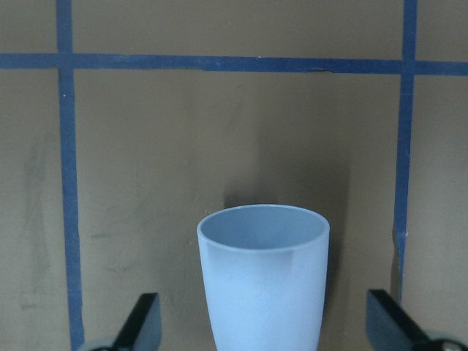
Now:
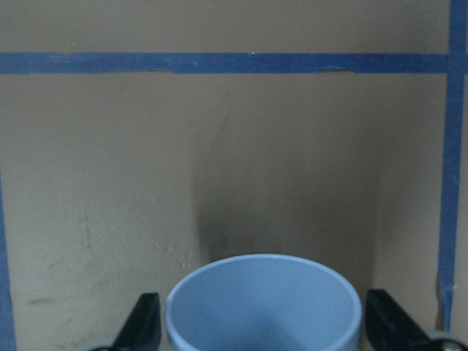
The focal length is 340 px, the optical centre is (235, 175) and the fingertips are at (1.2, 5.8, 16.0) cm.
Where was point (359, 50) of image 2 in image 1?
[336, 56]
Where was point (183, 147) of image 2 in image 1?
[208, 125]
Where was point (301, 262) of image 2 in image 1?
[291, 209]
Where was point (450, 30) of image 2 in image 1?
[403, 42]
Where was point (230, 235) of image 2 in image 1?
[240, 191]
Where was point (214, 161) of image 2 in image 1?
[229, 136]
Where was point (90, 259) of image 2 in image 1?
[137, 205]
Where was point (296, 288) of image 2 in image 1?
[287, 228]
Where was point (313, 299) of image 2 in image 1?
[298, 236]
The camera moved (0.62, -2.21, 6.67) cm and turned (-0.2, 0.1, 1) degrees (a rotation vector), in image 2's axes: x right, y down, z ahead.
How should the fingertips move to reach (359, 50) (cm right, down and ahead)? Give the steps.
In image 1: (336, 56)
Lens distortion: small
With the camera's turn undone = (336, 56) rotated by (0.2, -0.1, -1) degrees = (333, 53)
Disparity in x = 333 - 359 = -26 px
Pixels from centre = 333 - 235 = 98 px
Depth = (focal length * move right - pixels from centre * move ahead) / disparity = (340 * 0.62 - 98 * 6.67) / (-26) = (210.8 - 653.66) / (-26) = -442.86 / (-26) = 17.0 cm
Right of the camera = (x - centre x) * depth / focal length = (359 - 235) * 17.0 / 340 = 6.2 cm
Down from the camera = (y - centre y) * depth / focal length = (50 - 175) * 17.0 / 340 = -6.2 cm
From the fingertips = (right, down, depth) - fingertips = (6.2, -6.2, 17.0) - (1.2, 5.8, 16.0) = (5.0, -12.0, 1.0) cm
Between the fingers? no
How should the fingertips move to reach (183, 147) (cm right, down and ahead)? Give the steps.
In image 1: (208, 125)
Lens distortion: small
With the camera's turn undone = (208, 125) rotated by (0.2, -0.1, -1) degrees = (207, 124)
Disparity in x = 207 - 183 = 24 px
Pixels from centre = 207 - 235 = -28 px
Depth = (focal length * move right - pixels from centre * move ahead) / disparity = (340 * 0.62 - (-28) * 6.67) / 24 = (210.8 - (-186.76)) / 24 = 397.56 / 24 = 16.6 cm
Right of the camera = (x - centre x) * depth / focal length = (183 - 235) * 16.6 / 340 = -2.5 cm
Down from the camera = (y - centre y) * depth / focal length = (147 - 175) * 16.6 / 340 = -1.4 cm
From the fingertips = (right, down, depth) - fingertips = (-2.5, -1.4, 16.6) - (1.2, 5.8, 16.0) = (-3.7, -7.2, 0.6) cm
Between the fingers? no
